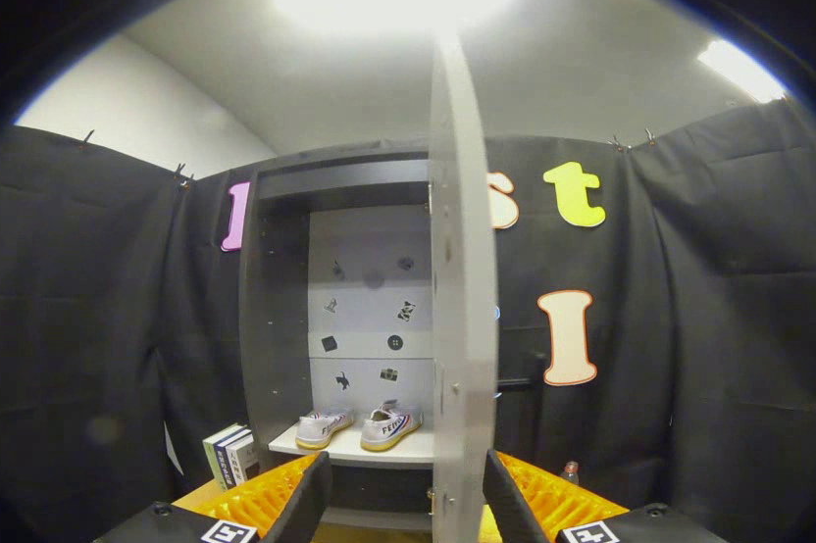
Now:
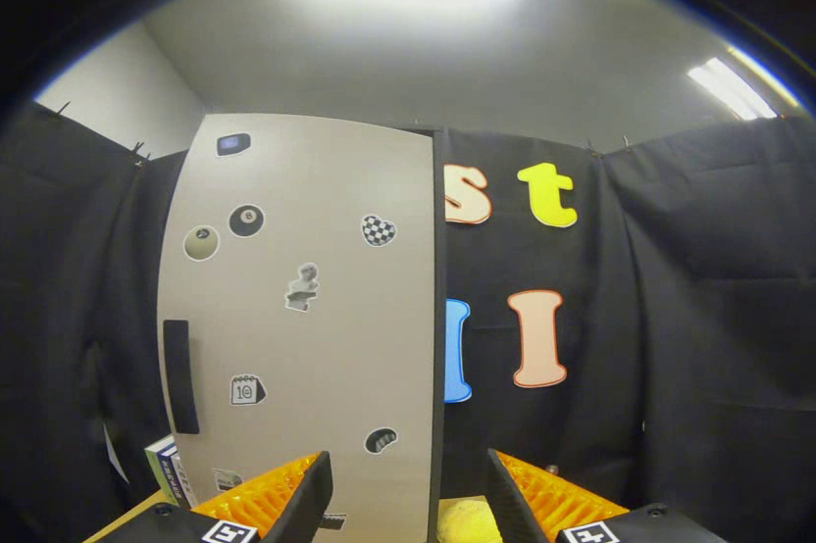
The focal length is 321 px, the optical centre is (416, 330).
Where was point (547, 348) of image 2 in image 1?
[577, 347]
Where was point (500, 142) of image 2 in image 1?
[524, 144]
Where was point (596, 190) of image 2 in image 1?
[625, 186]
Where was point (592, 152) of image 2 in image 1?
[618, 147]
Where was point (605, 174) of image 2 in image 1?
[632, 169]
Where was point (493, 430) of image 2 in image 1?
[527, 427]
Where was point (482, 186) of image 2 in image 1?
[508, 191]
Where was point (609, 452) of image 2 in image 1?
[640, 451]
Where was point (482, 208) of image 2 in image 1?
[509, 212]
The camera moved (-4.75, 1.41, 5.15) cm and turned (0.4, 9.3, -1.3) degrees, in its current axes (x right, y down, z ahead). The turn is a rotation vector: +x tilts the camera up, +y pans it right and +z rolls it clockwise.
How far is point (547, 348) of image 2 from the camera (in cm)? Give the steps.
Match in image 1: (577, 347)
Lens distortion: too large to triangulate
Depth by eye ≈ 84.8 cm
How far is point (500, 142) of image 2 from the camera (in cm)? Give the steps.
Match in image 1: (524, 144)
Lens distortion: too large to triangulate
Depth by eye ≈ 90.1 cm
